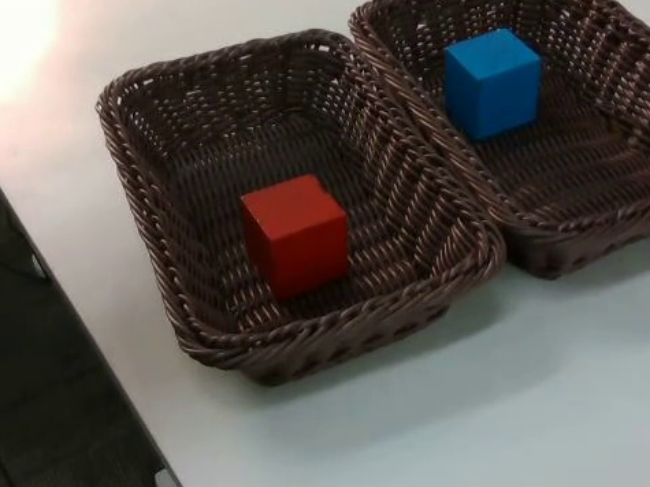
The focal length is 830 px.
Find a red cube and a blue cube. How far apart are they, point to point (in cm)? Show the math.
Red cube: at (293, 220), depth ~ 49.5 cm
Blue cube: at (491, 70), depth ~ 57.5 cm
Gap across the image ~ 17.5 cm
Depth gap = 57.5 - 49.5 = 8.0 cm
Straight-line distance = sqrt(gap across the image**2 + depth gap**2) = sqrt(17.5**2 + 8.0**2) = 19.2 cm
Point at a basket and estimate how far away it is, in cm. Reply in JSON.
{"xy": [637, 145], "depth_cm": 60.0}
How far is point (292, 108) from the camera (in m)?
0.647
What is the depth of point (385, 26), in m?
0.639
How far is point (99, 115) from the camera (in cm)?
57.6
